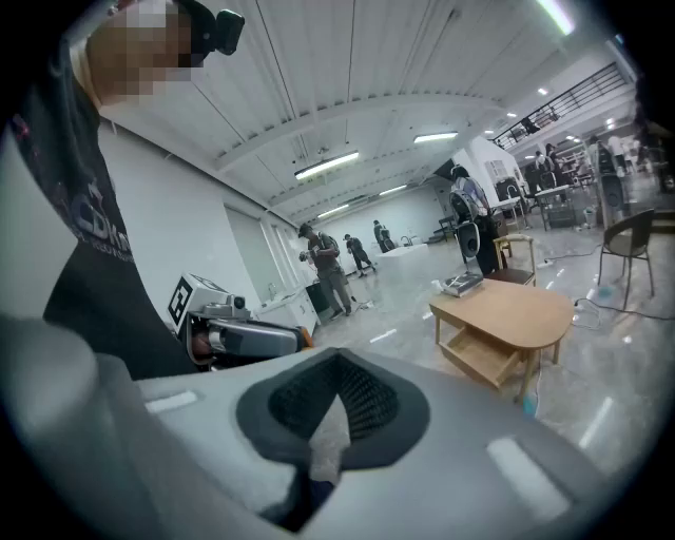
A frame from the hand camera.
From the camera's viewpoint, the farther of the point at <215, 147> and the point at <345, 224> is the point at <345, 224>.
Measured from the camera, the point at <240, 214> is 2.71 m away.
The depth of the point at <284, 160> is 2.39 m.
